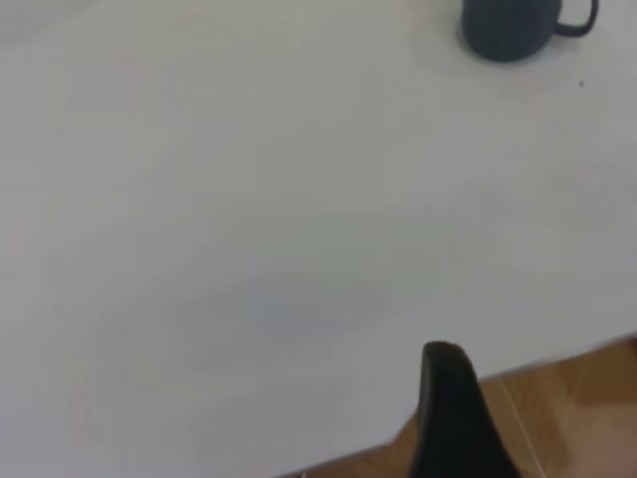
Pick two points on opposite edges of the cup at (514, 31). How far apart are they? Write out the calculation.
Physical span ≈ 12.5 cm
Opposite edges: (462, 31), (589, 31)
Span in the image = 589 − 462 = 127 px
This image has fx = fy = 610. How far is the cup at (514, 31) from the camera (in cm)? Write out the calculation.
Depth = focal length × physical span / span in the image = 610 × 12.5 / 127 = 60.0 cm
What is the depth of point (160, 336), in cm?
49.4
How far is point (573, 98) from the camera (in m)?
0.588
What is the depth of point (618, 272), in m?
0.502
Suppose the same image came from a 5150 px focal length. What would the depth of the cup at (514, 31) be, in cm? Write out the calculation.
Depth = focal length × physical span / span in the image = 5150 × 12.5 / 127 = 506.9 cm
